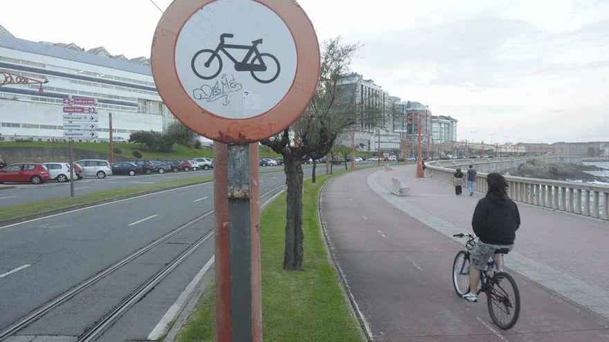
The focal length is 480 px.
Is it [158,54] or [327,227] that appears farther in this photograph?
[327,227]

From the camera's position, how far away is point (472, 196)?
22406 mm

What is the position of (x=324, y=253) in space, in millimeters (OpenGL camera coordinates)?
(374, -1522, -8734)

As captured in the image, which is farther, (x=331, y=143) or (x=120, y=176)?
(x=120, y=176)

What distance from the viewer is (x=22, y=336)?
506 cm

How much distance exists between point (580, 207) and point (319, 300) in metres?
11.7

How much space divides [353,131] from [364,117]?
107 inches

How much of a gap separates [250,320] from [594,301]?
18.6 feet

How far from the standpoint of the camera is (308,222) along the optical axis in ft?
42.5

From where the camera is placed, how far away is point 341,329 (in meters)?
4.96

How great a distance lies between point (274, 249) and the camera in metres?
8.91

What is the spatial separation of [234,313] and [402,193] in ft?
69.2

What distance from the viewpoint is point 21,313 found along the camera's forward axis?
227 inches

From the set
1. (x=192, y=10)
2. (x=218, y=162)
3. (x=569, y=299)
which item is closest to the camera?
(x=192, y=10)

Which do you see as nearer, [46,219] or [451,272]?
[451,272]

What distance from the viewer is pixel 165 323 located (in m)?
5.37

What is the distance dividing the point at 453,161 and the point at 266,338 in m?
75.5

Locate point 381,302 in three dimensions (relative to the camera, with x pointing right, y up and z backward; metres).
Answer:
(0.99, -1.69, -6.09)

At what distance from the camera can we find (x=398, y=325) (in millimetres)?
5258

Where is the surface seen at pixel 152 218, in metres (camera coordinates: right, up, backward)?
(-4.51, -1.42, -14.16)

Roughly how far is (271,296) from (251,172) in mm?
4096

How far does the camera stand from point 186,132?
237ft

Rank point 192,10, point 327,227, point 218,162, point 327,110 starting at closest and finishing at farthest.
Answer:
point 192,10, point 218,162, point 327,110, point 327,227
